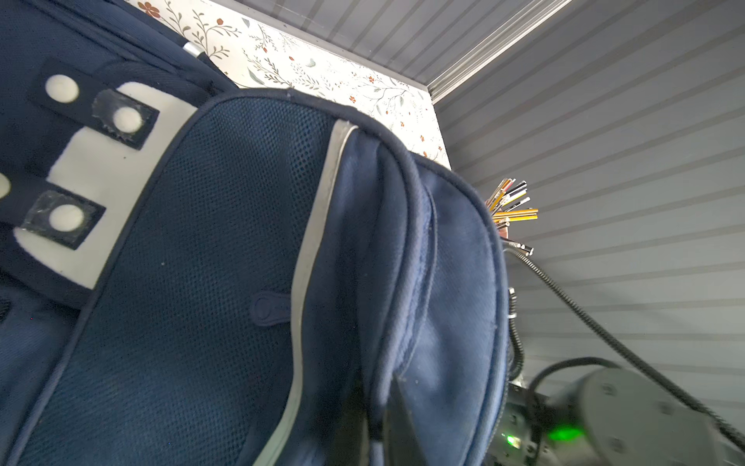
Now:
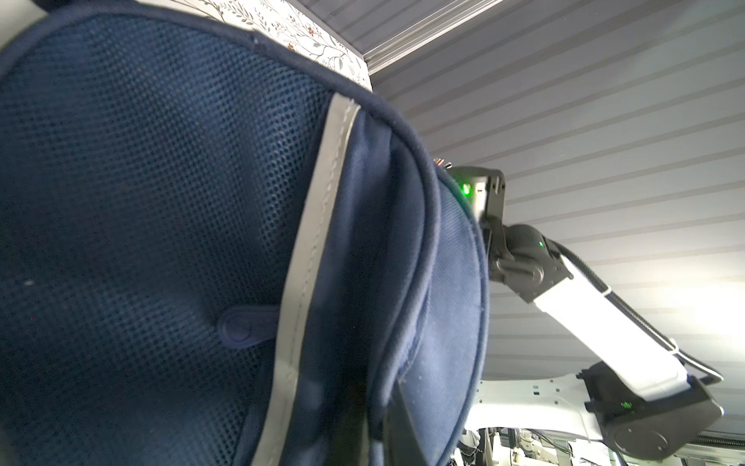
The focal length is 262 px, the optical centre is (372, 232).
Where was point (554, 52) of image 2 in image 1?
[665, 30]
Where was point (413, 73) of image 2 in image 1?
[480, 91]
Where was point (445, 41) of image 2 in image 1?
[515, 51]
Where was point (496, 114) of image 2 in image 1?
[586, 118]
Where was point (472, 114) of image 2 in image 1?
[555, 122]
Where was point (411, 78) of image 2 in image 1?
[479, 96]
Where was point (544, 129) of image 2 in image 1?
[661, 125]
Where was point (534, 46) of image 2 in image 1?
[634, 30]
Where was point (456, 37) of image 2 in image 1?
[528, 44]
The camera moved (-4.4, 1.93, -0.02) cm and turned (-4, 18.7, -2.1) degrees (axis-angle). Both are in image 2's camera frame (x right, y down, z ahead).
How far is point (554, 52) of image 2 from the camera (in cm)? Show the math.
Same point in image 1: (665, 30)
Lens distortion: small, but non-square pixels can throw off triangulation
Depth by eye ≈ 57.0 cm
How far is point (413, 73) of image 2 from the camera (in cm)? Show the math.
Same point in image 1: (480, 91)
Lens distortion: small, but non-square pixels can throw off triangulation
Depth by eye ≈ 71.7 cm
